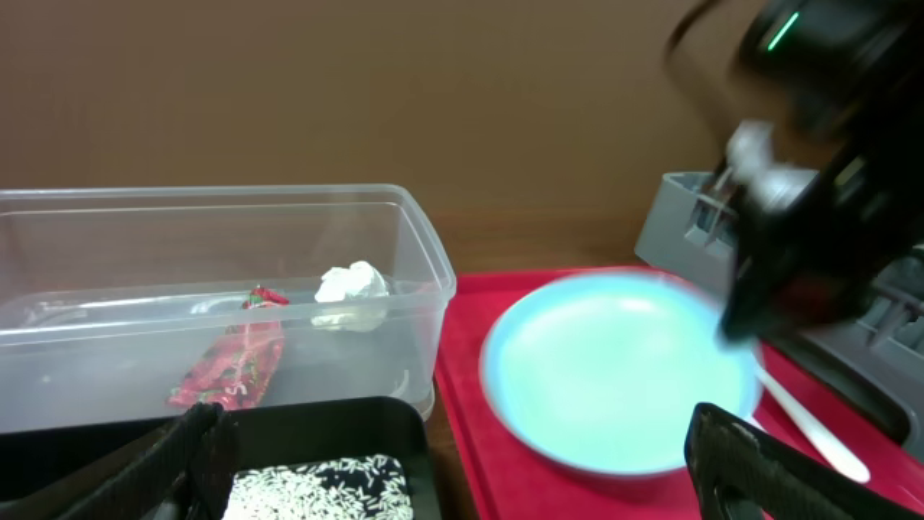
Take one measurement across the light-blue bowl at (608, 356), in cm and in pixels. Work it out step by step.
Real span ≈ 20.3 cm
Edge pixels: (481, 372), (755, 372)
Apparent span = 755 − 481 = 274 px
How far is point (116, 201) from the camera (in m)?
0.353
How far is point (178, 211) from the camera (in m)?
0.371
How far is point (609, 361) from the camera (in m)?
0.387
